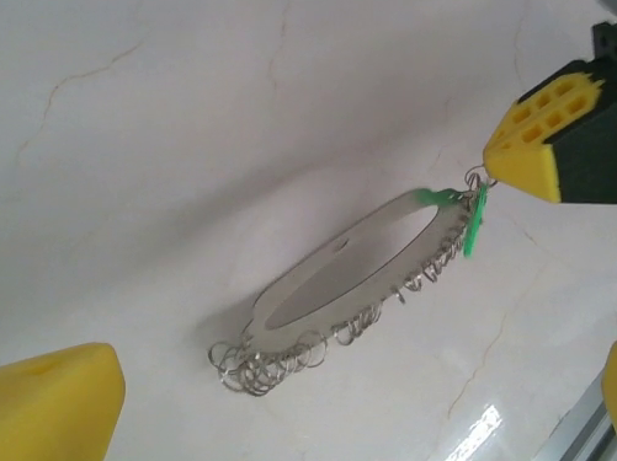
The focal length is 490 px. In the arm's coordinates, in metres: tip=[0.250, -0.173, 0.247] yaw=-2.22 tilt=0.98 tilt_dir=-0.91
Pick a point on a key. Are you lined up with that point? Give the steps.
Key: pixel (473, 223)
Spot straight below the gripper: (226, 417)
Gap right in the image ≈ 0.134 m
Gap up in the image ≈ 0.110 m
Image right, in the arm's axes = (cos(yaw), sin(yaw)) = (cos(-2.22), sin(-2.22)) = (-0.605, -0.797)
Image up, in the arm's axes = (-sin(yaw), cos(yaw)) = (0.797, -0.605)
Move = gap right × image right + gap up × image up = 0.134 × (-0.605, -0.797) + 0.110 × (0.797, -0.605) = (0.007, -0.173) m
Target = tip + move = (0.250, -0.173) + (0.007, -0.173) = (0.257, -0.346) m
Distance to move = √(0.007² + (-0.173)²) = 0.173 m
Lined up (within 0.02 m)? 0.173 ≥ 0.02, so no
